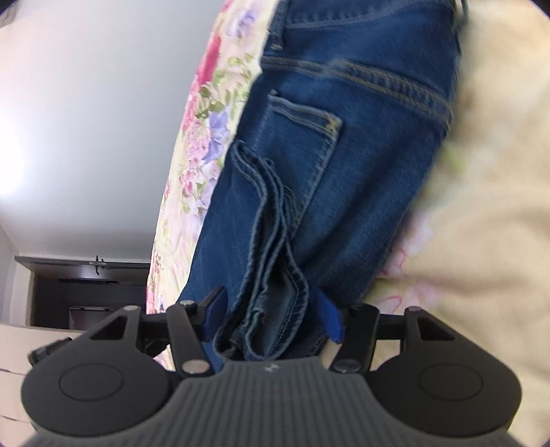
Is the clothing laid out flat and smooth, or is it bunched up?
Bunched up and partly folded

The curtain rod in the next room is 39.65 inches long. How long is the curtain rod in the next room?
39.65 inches

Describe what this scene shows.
A piece of dark blue clothing with visible stitching lies crumpled on pale fabric with a floral pattern. Black gripper fingers reach in from the bottom edge of the view. Part of a room with a light wall and some dark objects can be seen on the left.

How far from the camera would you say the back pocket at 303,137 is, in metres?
Estimated at 0.17 metres.

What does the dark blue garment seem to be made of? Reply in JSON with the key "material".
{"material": "denim"}

